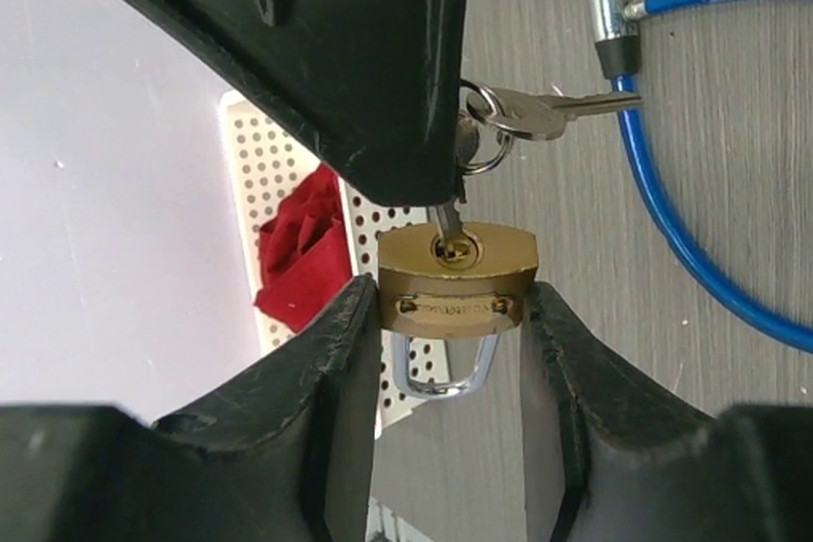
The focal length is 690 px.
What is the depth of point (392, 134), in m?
0.097
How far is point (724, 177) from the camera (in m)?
0.371
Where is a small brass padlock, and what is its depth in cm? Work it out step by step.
Pixel: (451, 289)
Endpoints: (378, 281), (533, 281)
Size in pixels = 533 - 378 = 155 px
Actual size ≈ 2.9 cm
Distance from the camera = focal length × actual size / size in pixels = 690 × 2.9 / 155 = 12.9 cm
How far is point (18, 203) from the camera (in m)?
0.569
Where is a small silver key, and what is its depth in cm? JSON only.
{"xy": [522, 113], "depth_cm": 10.9}
